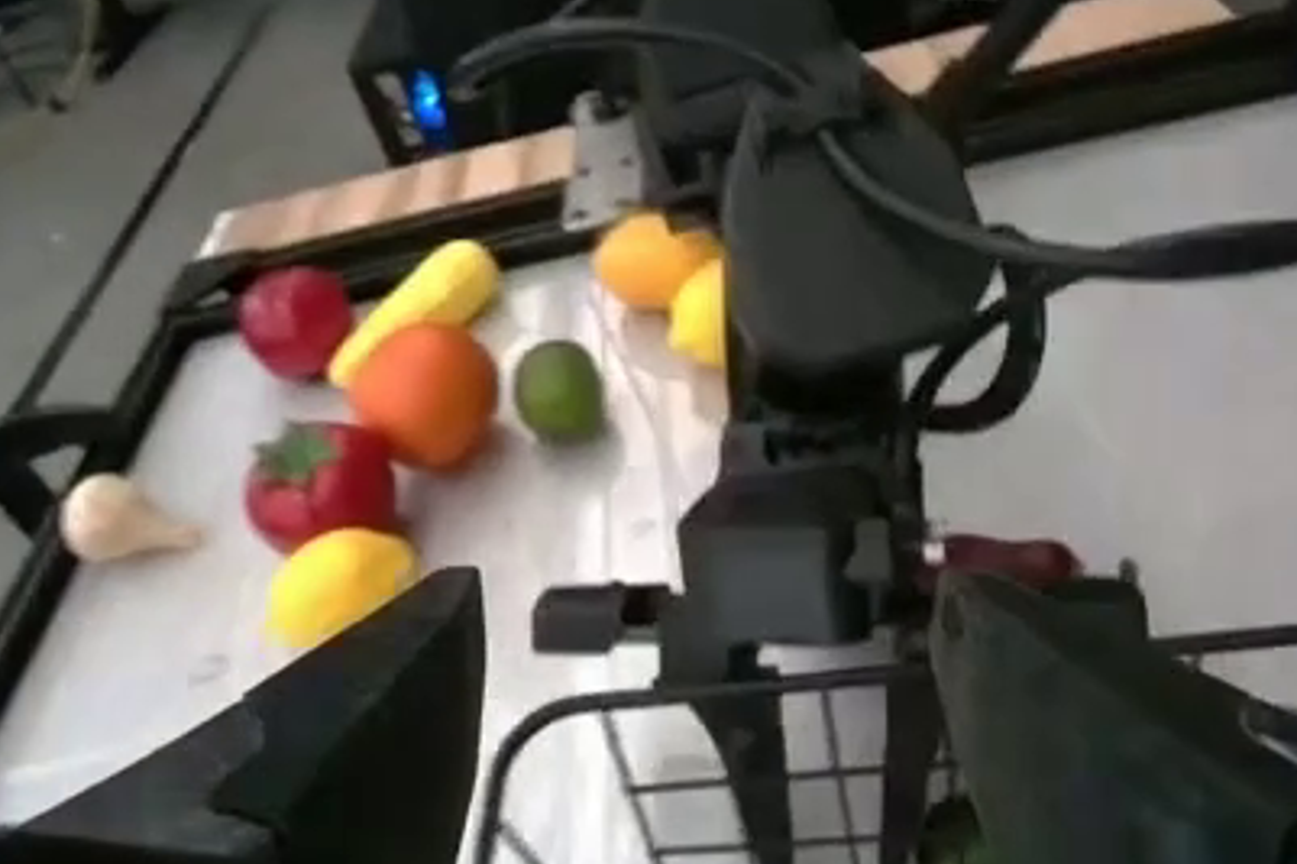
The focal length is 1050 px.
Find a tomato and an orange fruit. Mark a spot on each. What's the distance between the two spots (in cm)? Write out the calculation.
Tomato: pixel (318, 490), depth ≈ 48.3 cm
Orange fruit: pixel (425, 383), depth ≈ 52.1 cm
Difference across the image ≈ 6.7 cm
Depth difference = 52.1 - 48.3 = 3.8 cm
Total distance = √(difference across the image² + depth difference²) = √(6.7² + 3.8²) = 7.7 cm
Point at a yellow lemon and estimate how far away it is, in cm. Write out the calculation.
Pixel: (347, 574)
Edge pixels: (265, 627), (400, 538)
Apparent span = √((400 - 265)² + (627 - 538)²) = 162 px
True span ≈ 7.0 cm
Distance = focal length × true span / apparent span = 1050 × 7.0 / 162 = 45.4 cm
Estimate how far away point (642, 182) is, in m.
0.685
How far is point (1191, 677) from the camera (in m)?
0.078
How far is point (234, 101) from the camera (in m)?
3.643
